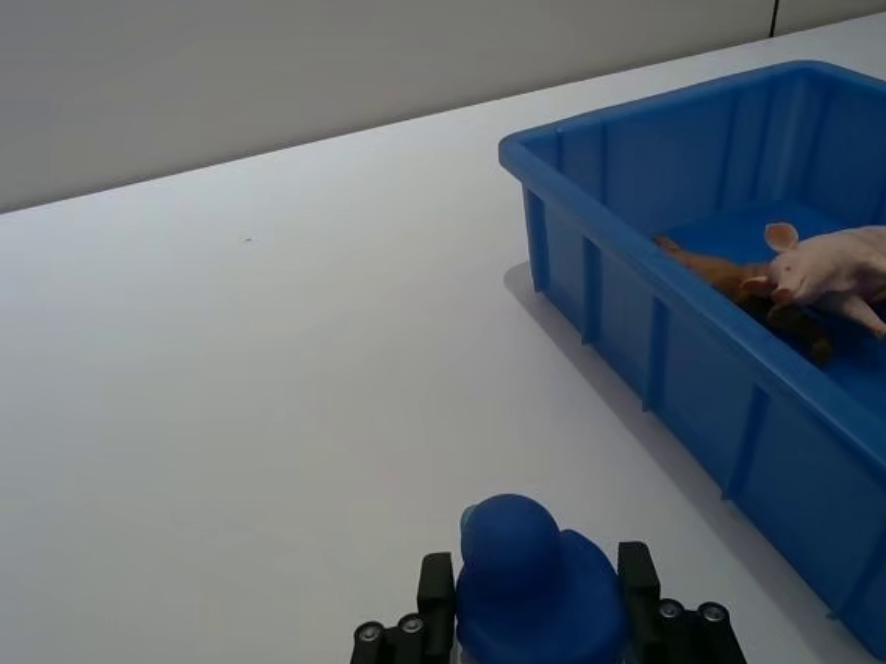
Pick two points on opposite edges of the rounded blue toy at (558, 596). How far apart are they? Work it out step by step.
Actual span ~ 4.3 cm
Endpoints: (457, 596), (622, 596)
Span in pixels = 622 - 457 = 165 px
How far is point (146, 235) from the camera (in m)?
0.354
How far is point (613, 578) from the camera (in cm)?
16.4
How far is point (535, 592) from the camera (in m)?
0.141
